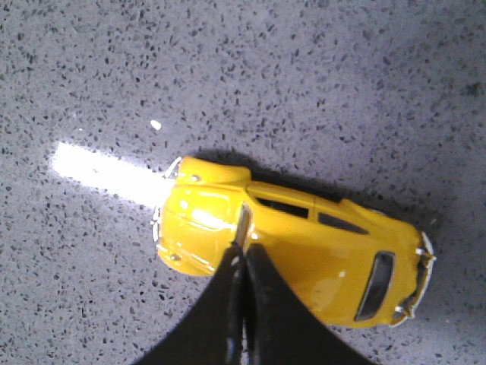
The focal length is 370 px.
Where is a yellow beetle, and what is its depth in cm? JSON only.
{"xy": [357, 264], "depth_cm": 13.0}
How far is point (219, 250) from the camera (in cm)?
13.6
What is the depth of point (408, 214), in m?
0.16
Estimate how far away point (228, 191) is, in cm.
13.6
